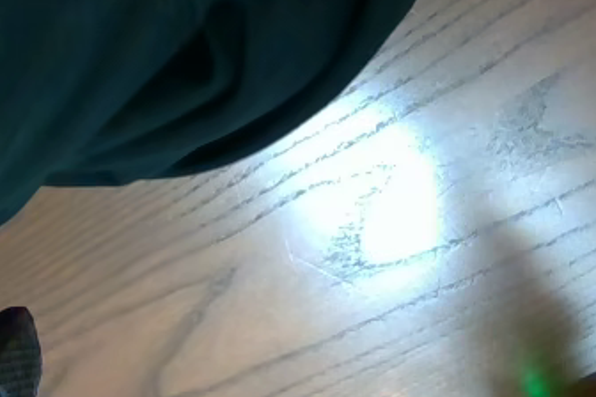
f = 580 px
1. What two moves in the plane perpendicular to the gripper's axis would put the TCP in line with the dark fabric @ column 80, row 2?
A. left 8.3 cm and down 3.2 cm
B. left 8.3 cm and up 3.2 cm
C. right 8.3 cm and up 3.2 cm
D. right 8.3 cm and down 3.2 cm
B.
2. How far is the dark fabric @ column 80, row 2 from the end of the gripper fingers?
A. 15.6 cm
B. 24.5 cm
A.
